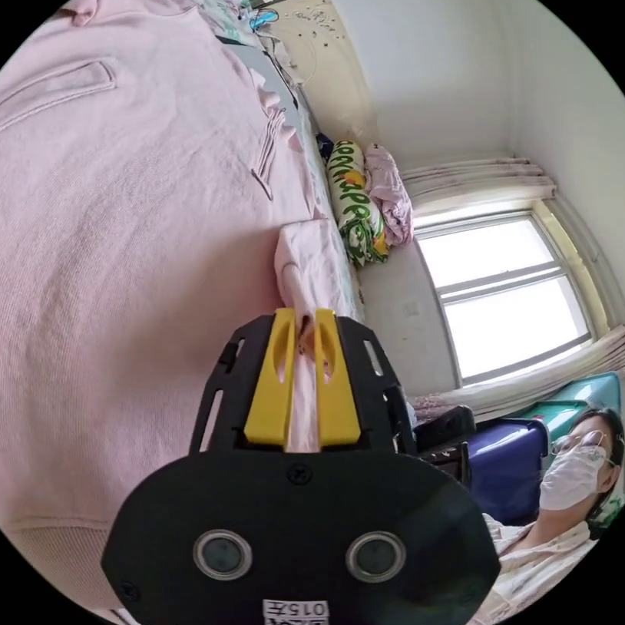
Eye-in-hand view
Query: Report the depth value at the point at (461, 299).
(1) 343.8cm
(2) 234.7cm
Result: 2
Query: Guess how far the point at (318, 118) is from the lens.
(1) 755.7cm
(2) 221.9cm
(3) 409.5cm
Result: 2
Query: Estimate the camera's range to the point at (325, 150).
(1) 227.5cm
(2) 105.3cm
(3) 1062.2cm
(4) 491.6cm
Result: 1
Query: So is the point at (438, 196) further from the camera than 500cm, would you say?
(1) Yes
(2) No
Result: 2
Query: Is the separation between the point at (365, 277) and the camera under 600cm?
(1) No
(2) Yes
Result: 2
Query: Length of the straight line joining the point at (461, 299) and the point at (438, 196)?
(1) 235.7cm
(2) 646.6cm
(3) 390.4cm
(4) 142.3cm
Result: 4
